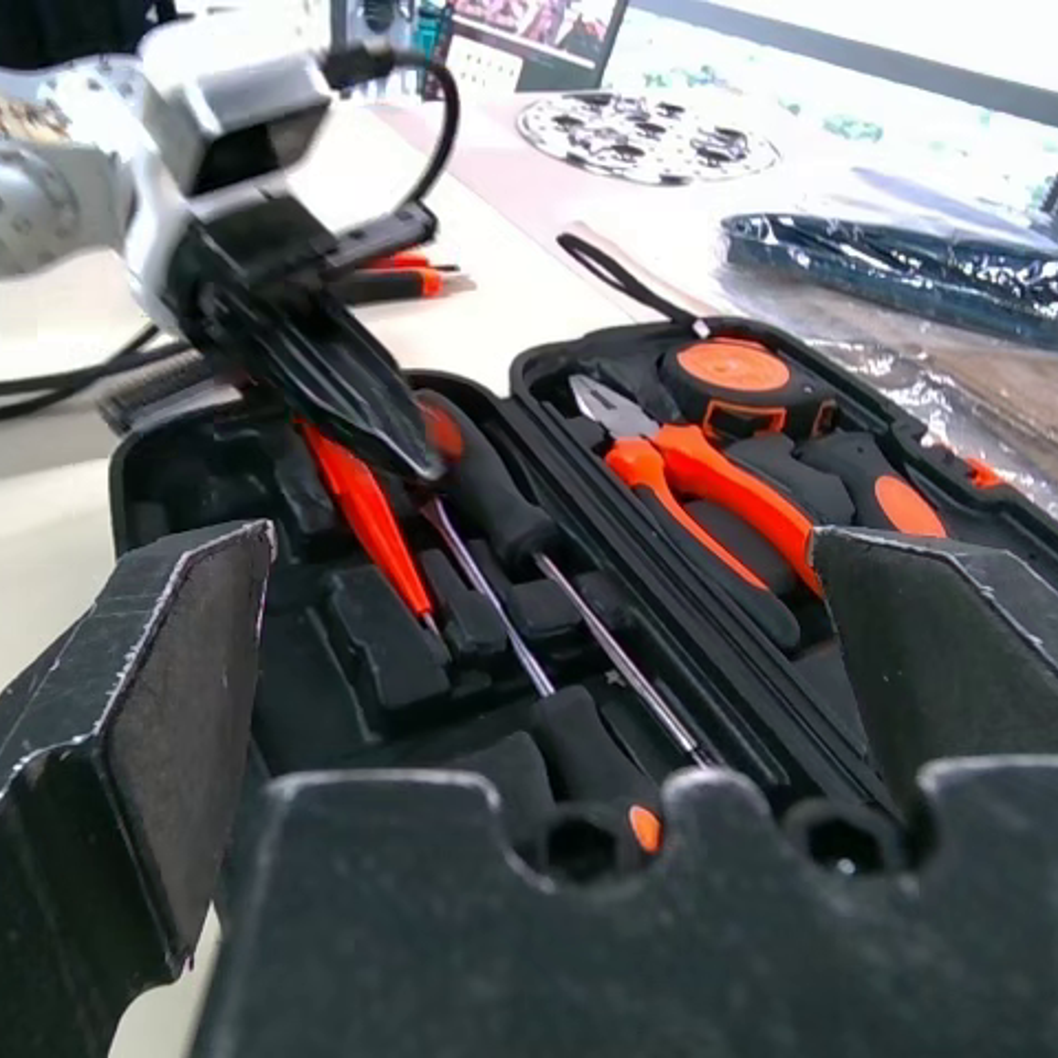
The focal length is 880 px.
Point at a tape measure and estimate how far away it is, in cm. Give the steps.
Position in the image: (743, 382)
Edge pixels: (666, 385), (831, 391)
Span in pixels = √((831 − 666)² + (391 − 385)²) = 165 px
Physical span ≈ 6.6 cm
Depth = focal length × physical span / span in pixels = 880 × 6.6 / 165 = 35.2 cm
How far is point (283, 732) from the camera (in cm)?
22.8
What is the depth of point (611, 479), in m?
0.30
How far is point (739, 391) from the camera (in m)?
0.34
